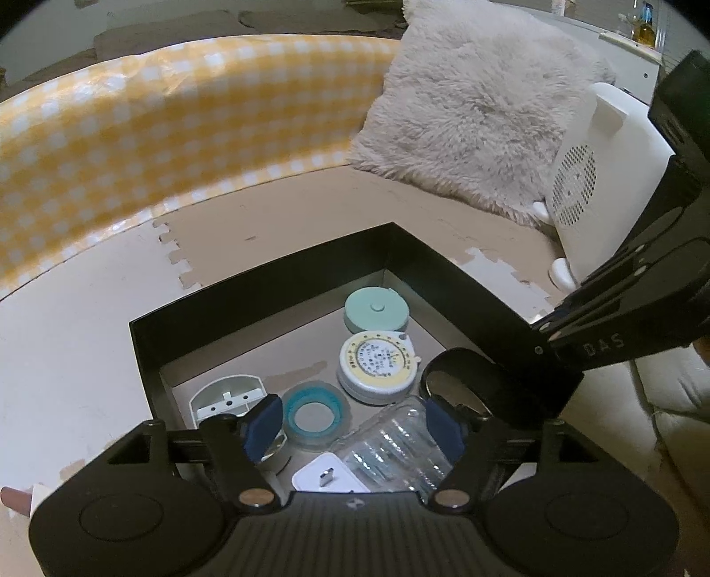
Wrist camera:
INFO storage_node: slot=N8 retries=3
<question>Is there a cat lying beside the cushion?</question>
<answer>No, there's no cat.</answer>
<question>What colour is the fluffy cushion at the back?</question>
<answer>Off-white</answer>
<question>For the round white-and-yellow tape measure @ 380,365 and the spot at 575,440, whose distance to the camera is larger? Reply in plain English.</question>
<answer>The round white-and-yellow tape measure @ 380,365, by depth.</answer>
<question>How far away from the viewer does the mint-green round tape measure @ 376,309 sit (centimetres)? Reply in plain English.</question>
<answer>25.2 centimetres, roughly.</answer>
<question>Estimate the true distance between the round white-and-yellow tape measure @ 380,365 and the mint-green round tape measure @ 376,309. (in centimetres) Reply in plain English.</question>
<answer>Roughly 5.6 centimetres in a straight line.</answer>
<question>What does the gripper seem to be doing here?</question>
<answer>Reaching for items in an open box</answer>
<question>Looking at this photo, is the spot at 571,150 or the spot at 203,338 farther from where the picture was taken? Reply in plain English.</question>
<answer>The spot at 571,150 lies farther out.</answer>
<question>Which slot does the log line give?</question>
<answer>N8</answer>
